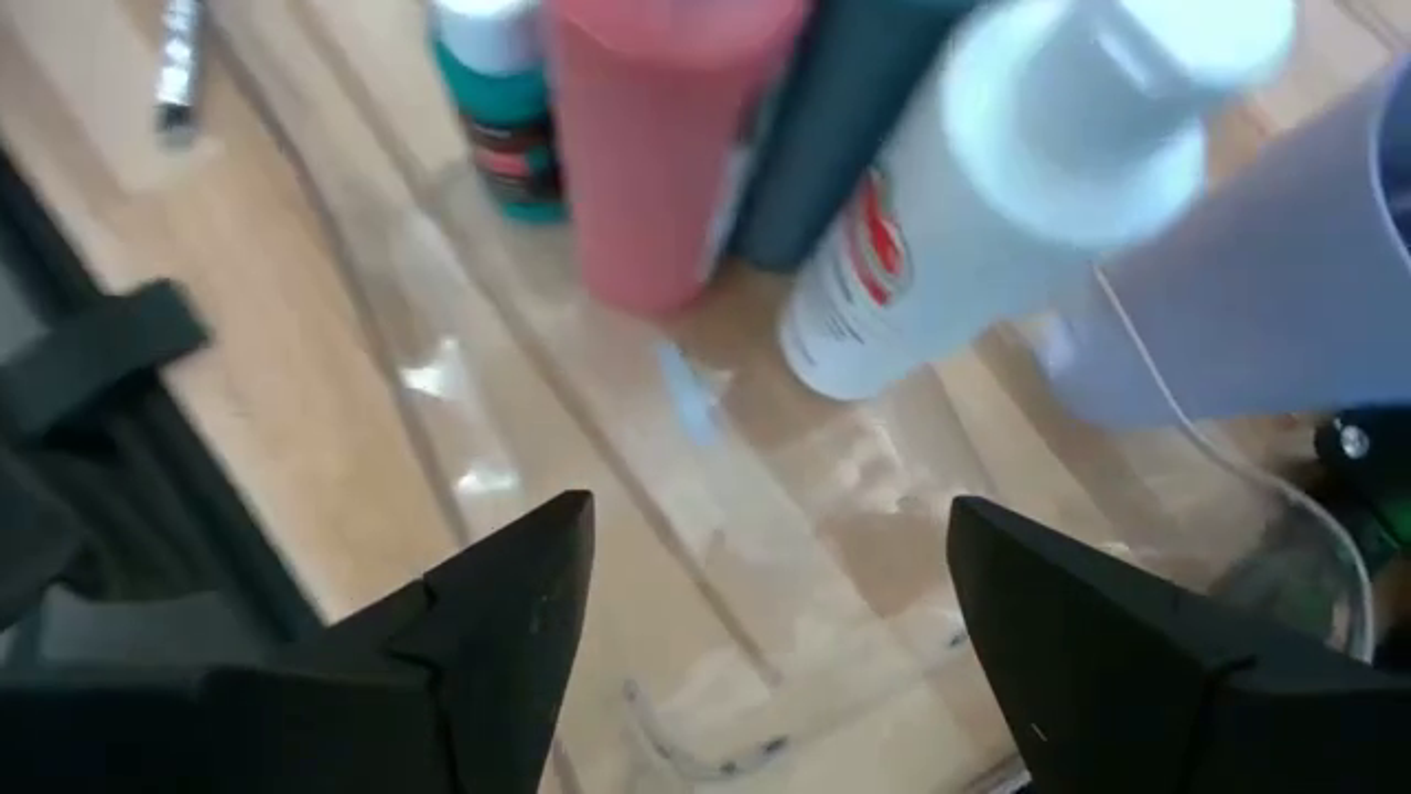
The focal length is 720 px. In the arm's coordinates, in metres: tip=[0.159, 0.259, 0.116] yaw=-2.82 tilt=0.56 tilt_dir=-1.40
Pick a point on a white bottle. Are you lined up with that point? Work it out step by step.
White bottle: pixel (1037, 173)
Spot straight below the gripper: (701, 534)
Offset right in the image: about 0.044 m
Offset up in the image: about 0.056 m
Image right, in the arm's axes = (cos(yaw), sin(yaw)) = (cos(-2.82), sin(-2.82)) = (-0.949, -0.316)
Image up, in the arm's axes = (-sin(yaw), cos(yaw)) = (0.316, -0.949)
Move = offset right * image right + offset up * image up = 0.044 * (-0.949, -0.316) + 0.056 * (0.316, -0.949) = (-0.024, -0.067) m
New position = tip + move = (0.159, 0.259) + (-0.024, -0.067) = (0.135, 0.192) m
Length of the move = sqrt((-0.024)^2 + (-0.067)^2) = 0.071 m
Lined up (within 0.02 m)? 0.071 >= 0.02, so no
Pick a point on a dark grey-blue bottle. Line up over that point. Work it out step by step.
Dark grey-blue bottle: pixel (869, 43)
Spot straight below the gripper: (701, 534)
Offset right in the image: about 0.022 m
Offset up in the image: about 0.091 m
Image right, in the arm's axes = (cos(yaw), sin(yaw)) = (cos(-2.82), sin(-2.82)) = (-0.949, -0.316)
Image up, in the arm's axes = (-sin(yaw), cos(yaw)) = (0.316, -0.949)
Move = offset right * image right + offset up * image up = 0.022 * (-0.949, -0.316) + 0.091 * (0.316, -0.949) = (0.008, -0.093) m
New position = tip + move = (0.159, 0.259) + (0.008, -0.093) = (0.167, 0.166) m
Length of the move = sqrt(0.008^2 + (-0.093)^2) = 0.093 m
Lined up before moving (within 0.02 m)? 0.093 >= 0.02, so no
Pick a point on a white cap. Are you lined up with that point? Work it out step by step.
White cap: pixel (1143, 62)
Spot straight below the gripper: (701, 534)
Offset right in the image: about 0.047 m
Offset up in the image: about 0.061 m
Image right, in the arm's axes = (cos(yaw), sin(yaw)) = (cos(-2.82), sin(-2.82)) = (-0.949, -0.316)
Image up, in the arm's axes = (-sin(yaw), cos(yaw)) = (0.316, -0.949)
Move = offset right * image right + offset up * image up = 0.047 * (-0.949, -0.316) + 0.061 * (0.316, -0.949) = (-0.025, -0.073) m
New position = tip + move = (0.159, 0.259) + (-0.025, -0.073) = (0.134, 0.186) m
Length of the move = sqrt((-0.025)^2 + (-0.073)^2) = 0.077 m
Lined up (within 0.02 m)? 0.077 >= 0.02, so no
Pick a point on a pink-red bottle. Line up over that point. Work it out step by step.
Pink-red bottle: pixel (664, 65)
Spot straight below the gripper: (701, 534)
Offset right in the image: about -0.017 m
Offset up in the image: about 0.075 m
Image right, in the arm's axes = (cos(yaw), sin(yaw)) = (cos(-2.82), sin(-2.82)) = (-0.949, -0.316)
Image up, in the arm's axes = (-sin(yaw), cos(yaw)) = (0.316, -0.949)
Move = offset right * image right + offset up * image up = -0.017 * (-0.949, -0.316) + 0.075 * (0.316, -0.949) = (0.040, -0.066) m
New position = tip + move = (0.159, 0.259) + (0.040, -0.066) = (0.199, 0.193) m
Length of the move = sqrt(0.040^2 + (-0.066)^2) = 0.077 m
Lined up before moving (within 0.02 m)? 0.077 >= 0.02, so no
